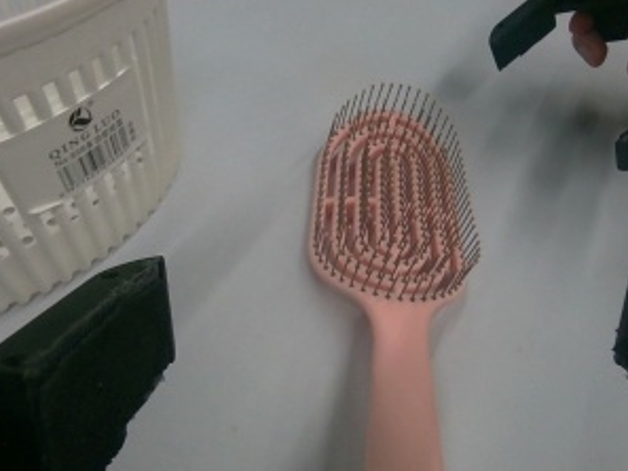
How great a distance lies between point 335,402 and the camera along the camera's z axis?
0.553 ft

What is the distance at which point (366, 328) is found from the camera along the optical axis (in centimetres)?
18.9

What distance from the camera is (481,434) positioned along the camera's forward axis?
16.5cm

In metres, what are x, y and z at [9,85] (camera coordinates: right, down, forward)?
(-0.076, -0.038, 0.123)

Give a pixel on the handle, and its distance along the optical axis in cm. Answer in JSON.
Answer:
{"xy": [402, 410], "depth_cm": 14.3}

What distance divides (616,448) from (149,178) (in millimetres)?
214

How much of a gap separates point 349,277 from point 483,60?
241 millimetres

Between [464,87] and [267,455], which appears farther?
[464,87]

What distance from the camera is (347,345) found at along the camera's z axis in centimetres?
18.3

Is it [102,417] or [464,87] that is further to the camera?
[464,87]

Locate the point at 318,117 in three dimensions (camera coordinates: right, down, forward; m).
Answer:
(0.003, -0.069, 0.272)

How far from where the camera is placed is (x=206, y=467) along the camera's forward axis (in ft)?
0.498

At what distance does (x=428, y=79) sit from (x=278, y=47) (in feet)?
0.341

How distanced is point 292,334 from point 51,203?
95 millimetres

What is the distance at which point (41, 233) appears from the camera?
157 mm

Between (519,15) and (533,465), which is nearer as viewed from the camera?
(533,465)

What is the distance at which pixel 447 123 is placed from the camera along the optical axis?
282mm

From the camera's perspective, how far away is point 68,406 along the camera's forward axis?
0.205ft
